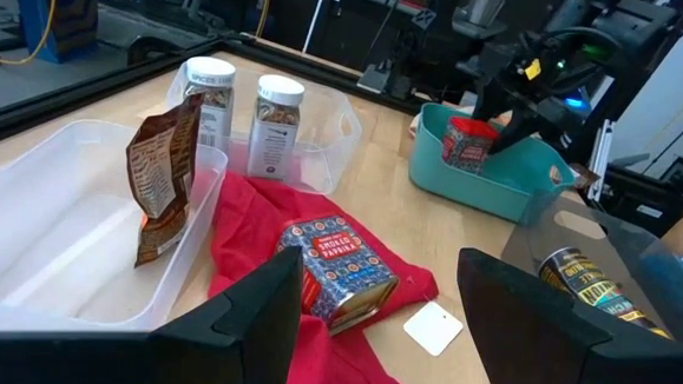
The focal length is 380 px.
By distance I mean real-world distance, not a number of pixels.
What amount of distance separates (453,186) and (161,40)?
0.510m

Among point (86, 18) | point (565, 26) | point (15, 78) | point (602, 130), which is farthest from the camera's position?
point (86, 18)

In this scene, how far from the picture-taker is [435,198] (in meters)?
0.503

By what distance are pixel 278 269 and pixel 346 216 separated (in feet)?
1.064

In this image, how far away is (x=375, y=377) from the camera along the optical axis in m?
0.259

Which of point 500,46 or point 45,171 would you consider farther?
point 500,46

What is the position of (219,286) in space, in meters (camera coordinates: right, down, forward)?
(-0.086, 0.068, 0.268)

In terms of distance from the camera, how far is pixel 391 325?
12.18 inches

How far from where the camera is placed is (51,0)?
233.2 centimetres

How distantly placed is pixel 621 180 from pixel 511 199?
0.453 metres

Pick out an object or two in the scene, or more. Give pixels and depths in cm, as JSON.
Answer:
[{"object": "dark brown packet", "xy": [166, 176], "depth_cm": 27.8}, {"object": "small white card", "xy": [432, 329], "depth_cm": 31.9}]

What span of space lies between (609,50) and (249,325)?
0.509 metres

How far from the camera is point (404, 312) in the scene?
0.324m

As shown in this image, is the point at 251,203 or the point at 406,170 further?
the point at 406,170

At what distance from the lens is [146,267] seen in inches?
11.32

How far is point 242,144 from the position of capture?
1.224ft

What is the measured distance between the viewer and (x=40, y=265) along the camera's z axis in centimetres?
26.6

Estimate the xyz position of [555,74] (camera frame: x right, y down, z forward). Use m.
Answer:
(0.263, -0.144, 0.473)
